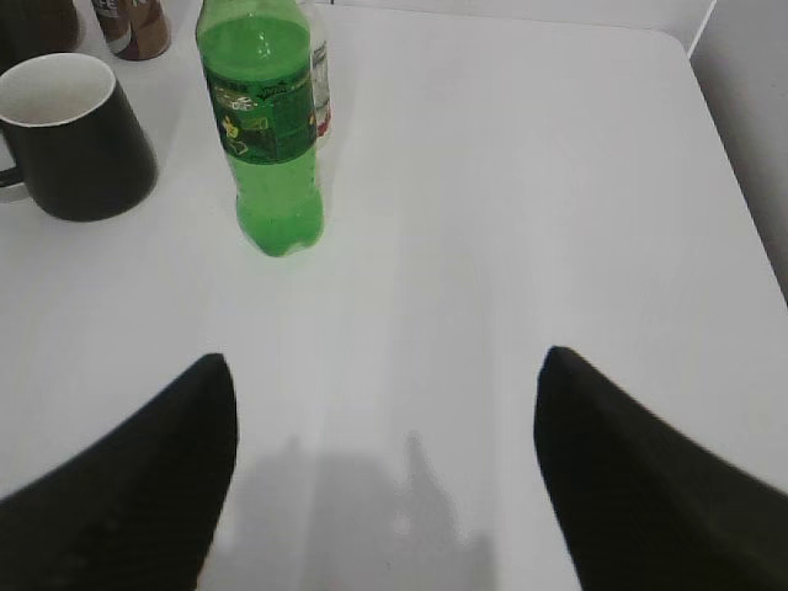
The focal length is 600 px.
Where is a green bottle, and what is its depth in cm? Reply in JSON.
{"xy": [253, 42], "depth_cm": 29.6}
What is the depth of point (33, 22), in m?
0.505
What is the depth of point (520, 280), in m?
0.420
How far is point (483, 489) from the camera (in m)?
0.333
